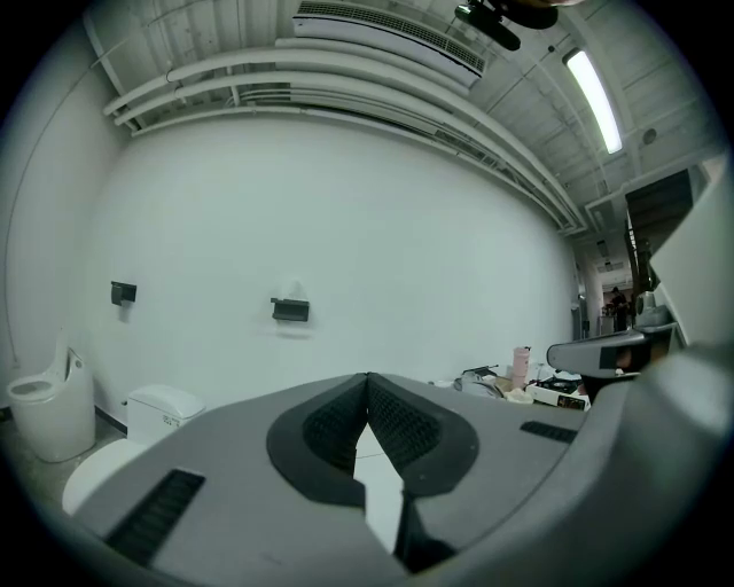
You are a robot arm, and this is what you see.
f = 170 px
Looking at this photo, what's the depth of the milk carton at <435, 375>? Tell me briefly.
The camera can't see the milk carton from here.
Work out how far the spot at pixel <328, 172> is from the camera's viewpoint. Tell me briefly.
Estimated at 38.3 inches.
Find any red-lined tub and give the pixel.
This photo doesn't show any red-lined tub.
